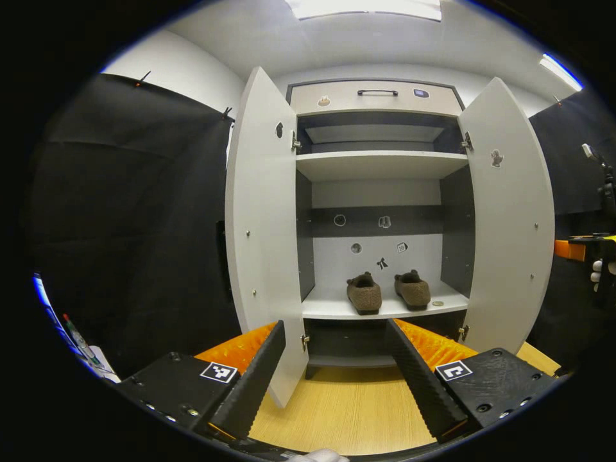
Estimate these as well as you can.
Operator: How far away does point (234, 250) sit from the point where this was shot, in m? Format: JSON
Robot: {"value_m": 0.254}
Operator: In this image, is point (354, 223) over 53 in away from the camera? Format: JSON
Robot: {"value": false}
